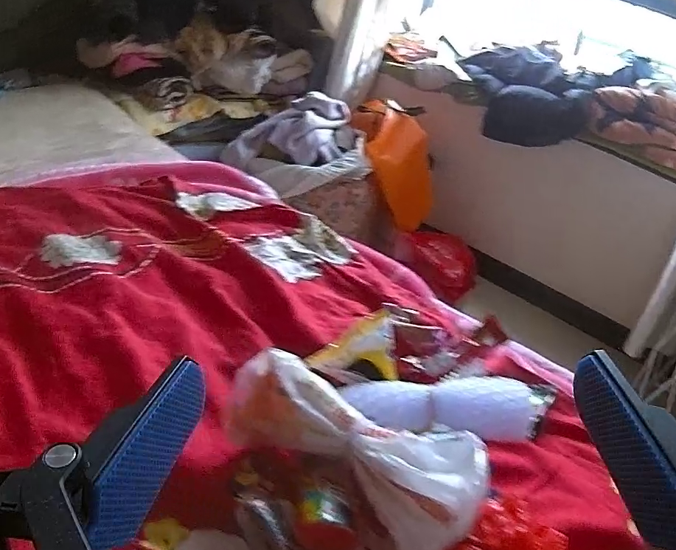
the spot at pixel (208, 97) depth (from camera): 159 centimetres.
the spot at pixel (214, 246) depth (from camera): 53 centimetres.
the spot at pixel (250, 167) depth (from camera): 150 centimetres.
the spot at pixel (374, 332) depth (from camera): 35 centimetres.
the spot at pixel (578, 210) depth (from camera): 143 centimetres.
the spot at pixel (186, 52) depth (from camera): 146 centimetres.
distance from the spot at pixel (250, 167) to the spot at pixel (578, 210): 116 centimetres.
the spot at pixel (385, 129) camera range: 149 centimetres.
